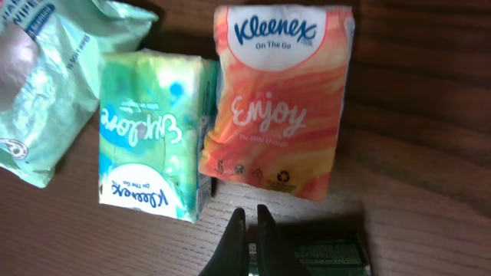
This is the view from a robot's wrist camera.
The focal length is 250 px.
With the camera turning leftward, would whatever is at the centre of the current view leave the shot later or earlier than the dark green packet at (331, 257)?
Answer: Later
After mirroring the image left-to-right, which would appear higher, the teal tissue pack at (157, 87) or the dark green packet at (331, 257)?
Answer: The teal tissue pack
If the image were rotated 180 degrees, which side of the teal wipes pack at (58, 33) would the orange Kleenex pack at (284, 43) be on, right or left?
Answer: Left
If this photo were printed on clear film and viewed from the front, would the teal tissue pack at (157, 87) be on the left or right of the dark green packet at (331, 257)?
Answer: Left
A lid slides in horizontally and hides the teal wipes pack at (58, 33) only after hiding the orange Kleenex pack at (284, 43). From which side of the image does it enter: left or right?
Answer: Right
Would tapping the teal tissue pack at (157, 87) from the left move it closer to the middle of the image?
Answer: Yes
